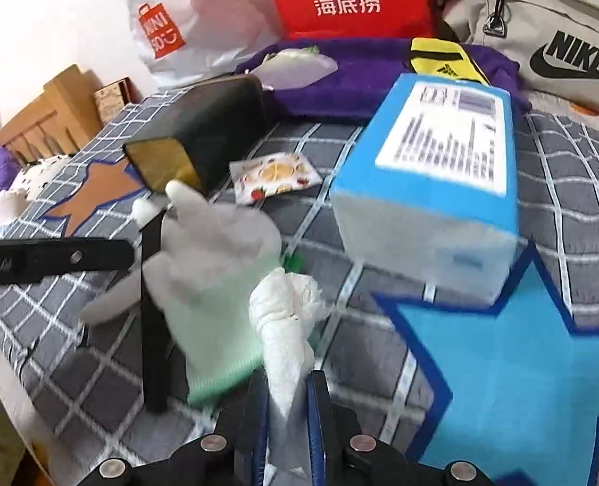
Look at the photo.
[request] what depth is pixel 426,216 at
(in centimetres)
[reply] Maybe 13.3 cm.
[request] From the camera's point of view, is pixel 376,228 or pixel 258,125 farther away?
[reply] That's pixel 258,125.
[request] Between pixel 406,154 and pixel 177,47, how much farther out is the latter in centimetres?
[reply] Just about 28.0 cm.
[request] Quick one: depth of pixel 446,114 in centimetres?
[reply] I'd say 17.3 cm.
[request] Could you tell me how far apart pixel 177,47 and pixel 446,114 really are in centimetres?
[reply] About 45.0 cm apart.
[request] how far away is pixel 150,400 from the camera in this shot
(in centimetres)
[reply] Around 15.2 cm.
